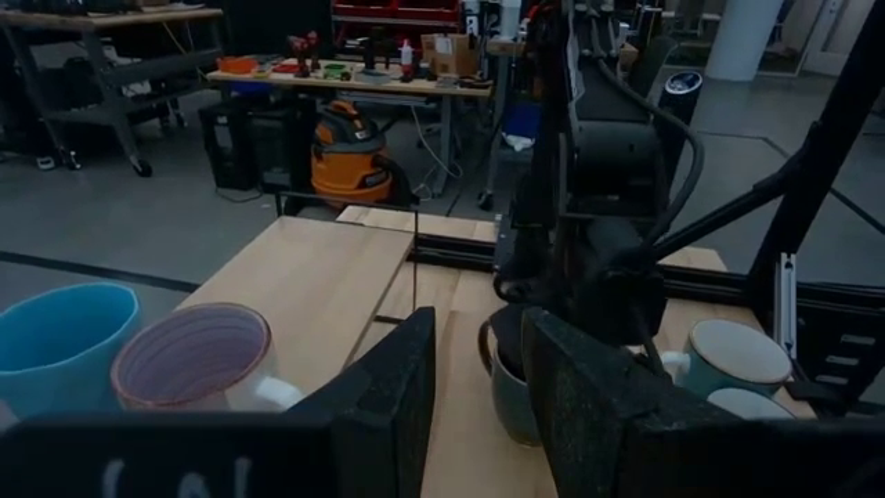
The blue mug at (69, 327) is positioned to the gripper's left.
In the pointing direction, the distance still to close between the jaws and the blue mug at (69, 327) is 0.182 m.
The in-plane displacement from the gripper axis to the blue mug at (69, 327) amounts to 0.279 m to the left and 0.102 m down.
